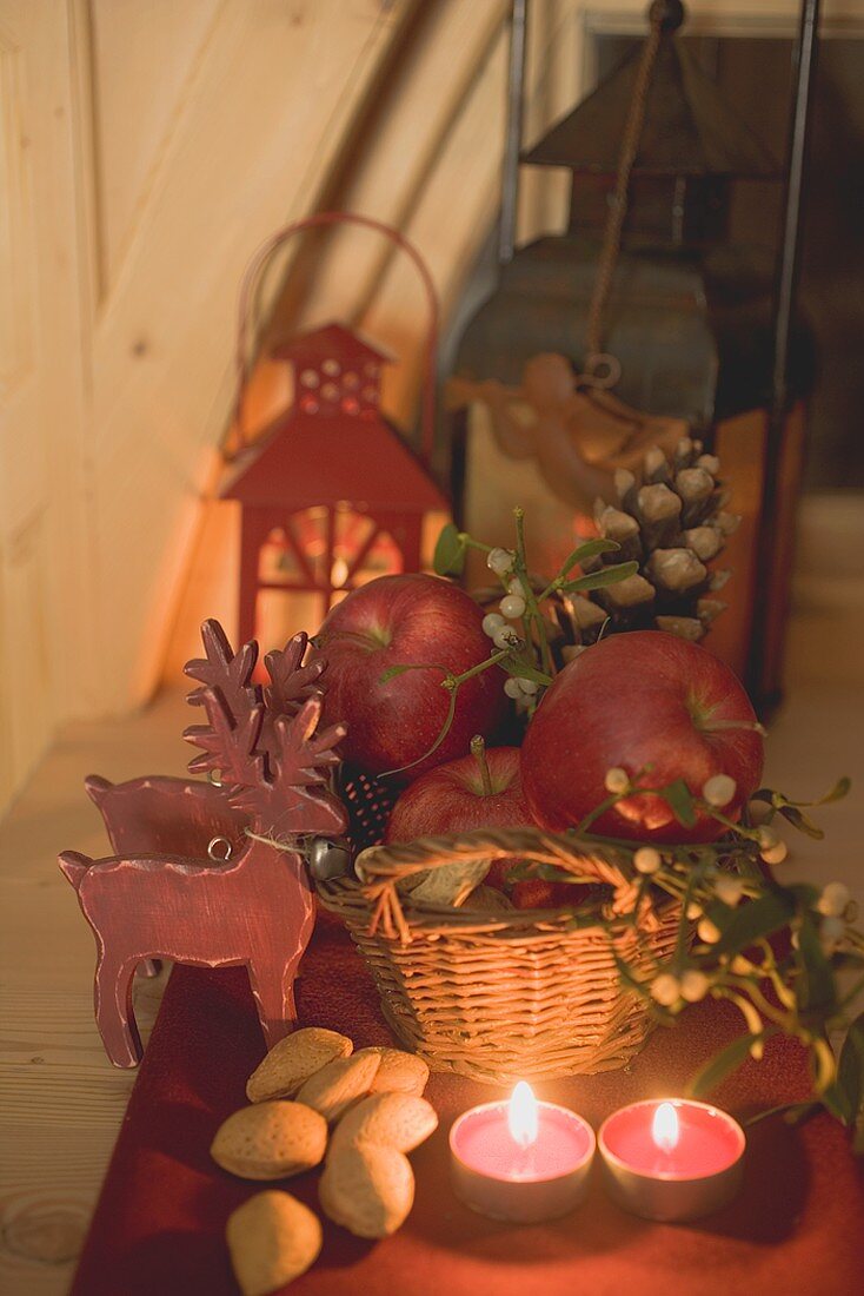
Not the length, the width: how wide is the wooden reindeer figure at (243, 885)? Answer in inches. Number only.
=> 2.9
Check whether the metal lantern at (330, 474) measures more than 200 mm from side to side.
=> No.
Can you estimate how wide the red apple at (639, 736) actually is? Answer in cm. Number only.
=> 7.0
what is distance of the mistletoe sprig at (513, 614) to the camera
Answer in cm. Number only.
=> 66.1
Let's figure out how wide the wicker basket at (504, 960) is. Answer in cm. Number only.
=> 10.0
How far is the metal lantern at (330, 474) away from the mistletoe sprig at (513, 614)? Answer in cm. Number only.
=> 26.1
